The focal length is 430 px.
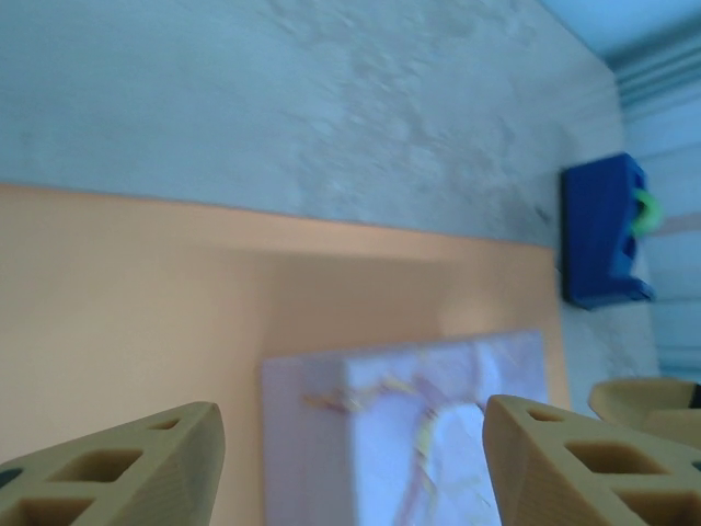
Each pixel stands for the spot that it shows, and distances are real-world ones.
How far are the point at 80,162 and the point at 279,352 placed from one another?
121mm

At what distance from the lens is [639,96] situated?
0.700 meters

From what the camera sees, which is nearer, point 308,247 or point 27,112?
point 27,112

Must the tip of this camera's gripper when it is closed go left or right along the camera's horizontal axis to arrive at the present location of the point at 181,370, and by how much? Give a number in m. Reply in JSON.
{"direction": "left", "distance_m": 0.071}

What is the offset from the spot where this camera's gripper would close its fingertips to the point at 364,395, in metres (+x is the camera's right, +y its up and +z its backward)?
(0.006, -0.016, -0.065)

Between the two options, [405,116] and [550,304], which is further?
[550,304]

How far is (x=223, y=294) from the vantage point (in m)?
0.200

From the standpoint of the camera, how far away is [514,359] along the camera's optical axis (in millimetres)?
227

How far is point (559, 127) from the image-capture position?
19.42 inches

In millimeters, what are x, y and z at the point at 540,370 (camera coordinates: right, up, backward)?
(112, -64, -244)

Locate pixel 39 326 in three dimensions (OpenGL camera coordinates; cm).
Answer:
(-11.0, -2.4, -15.2)

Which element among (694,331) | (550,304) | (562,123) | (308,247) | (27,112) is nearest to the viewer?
(27,112)

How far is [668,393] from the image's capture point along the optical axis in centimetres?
26.6

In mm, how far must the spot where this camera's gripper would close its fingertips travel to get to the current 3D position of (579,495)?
48

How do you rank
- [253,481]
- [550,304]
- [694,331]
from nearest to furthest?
[253,481] < [550,304] < [694,331]

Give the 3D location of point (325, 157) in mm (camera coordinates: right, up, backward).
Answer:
(-12, 61, -253)

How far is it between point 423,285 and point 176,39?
204 millimetres

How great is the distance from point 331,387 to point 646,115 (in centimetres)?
78.0

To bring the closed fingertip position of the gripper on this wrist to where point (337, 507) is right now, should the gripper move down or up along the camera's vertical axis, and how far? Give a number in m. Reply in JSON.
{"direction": "down", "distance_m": 0.058}

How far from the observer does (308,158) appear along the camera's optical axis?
244mm

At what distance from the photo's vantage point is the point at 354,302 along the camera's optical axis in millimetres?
251

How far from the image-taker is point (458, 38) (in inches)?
14.68

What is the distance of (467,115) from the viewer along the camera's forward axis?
363 mm

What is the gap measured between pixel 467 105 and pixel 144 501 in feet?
1.221

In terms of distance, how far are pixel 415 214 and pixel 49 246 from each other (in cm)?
21.5

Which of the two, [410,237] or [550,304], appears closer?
[410,237]

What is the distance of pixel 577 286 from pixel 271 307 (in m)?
0.345
